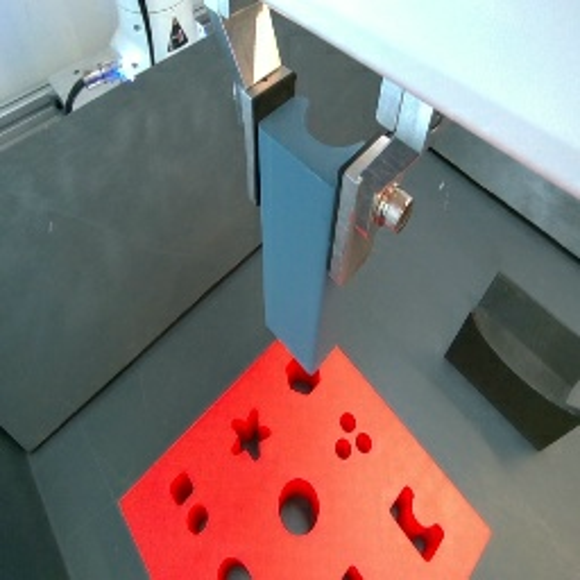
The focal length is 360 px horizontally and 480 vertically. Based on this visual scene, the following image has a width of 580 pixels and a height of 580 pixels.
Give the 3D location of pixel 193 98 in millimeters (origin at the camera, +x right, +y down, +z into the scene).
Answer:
(-105, -172, 416)

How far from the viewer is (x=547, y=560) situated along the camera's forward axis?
329 mm

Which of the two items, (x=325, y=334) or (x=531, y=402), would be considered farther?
(x=531, y=402)

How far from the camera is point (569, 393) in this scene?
39.9 centimetres

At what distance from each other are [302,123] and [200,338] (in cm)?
33.4

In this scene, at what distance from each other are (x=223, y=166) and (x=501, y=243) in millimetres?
396

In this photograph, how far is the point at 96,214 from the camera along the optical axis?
14.61 inches

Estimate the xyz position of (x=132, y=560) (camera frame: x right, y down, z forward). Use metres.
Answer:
(-0.141, 0.189, 0.329)

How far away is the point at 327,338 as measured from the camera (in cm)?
18.1

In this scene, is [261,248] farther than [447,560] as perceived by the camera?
Yes

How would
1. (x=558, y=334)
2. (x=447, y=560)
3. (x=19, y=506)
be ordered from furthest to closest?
1. (x=558, y=334)
2. (x=19, y=506)
3. (x=447, y=560)

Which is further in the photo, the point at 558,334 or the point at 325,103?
the point at 325,103

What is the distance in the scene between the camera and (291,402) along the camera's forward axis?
34.5 centimetres

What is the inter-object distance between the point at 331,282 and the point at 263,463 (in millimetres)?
210

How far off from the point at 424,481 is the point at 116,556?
28.9 centimetres

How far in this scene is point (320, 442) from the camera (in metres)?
0.328

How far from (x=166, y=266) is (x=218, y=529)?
0.766 ft

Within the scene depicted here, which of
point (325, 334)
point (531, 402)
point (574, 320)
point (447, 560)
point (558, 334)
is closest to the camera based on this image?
point (325, 334)

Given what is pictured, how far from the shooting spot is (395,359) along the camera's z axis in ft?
1.383

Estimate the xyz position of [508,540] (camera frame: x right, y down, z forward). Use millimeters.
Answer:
(215, 178, 336)

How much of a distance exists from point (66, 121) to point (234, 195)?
195 mm

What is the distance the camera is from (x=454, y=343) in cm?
39.9

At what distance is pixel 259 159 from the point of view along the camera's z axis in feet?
0.460
